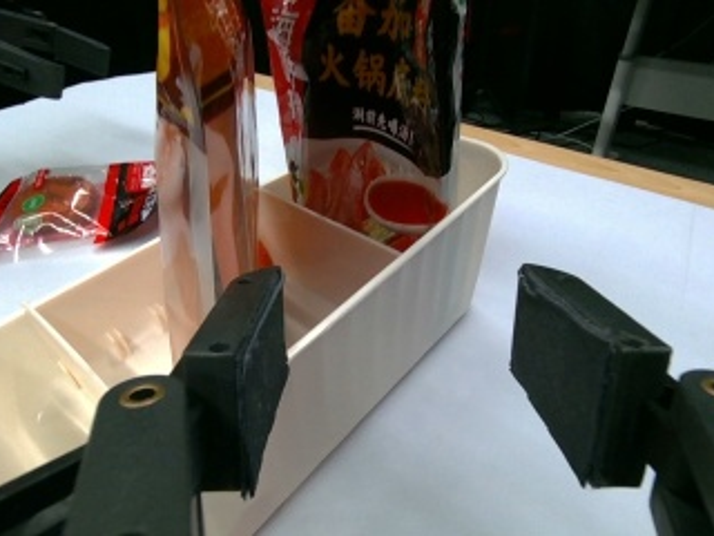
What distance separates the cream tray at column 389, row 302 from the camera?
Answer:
Its depth is about 7.1 in.
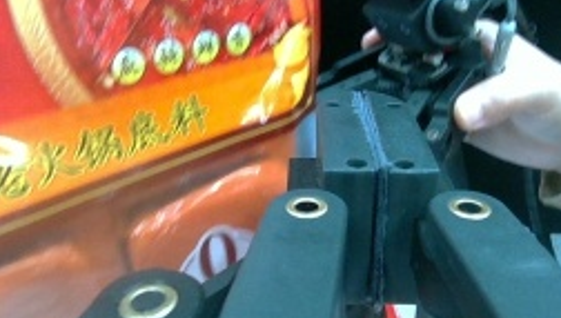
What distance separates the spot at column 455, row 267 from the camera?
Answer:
Its depth is about 2.7 in.
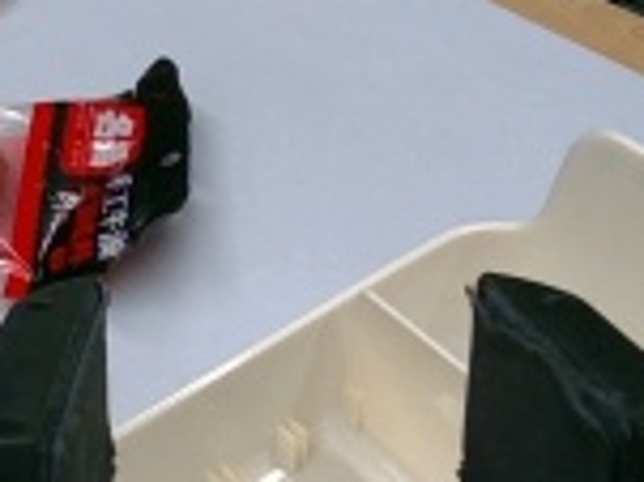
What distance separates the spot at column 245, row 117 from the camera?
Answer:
Its depth is about 15.8 in.
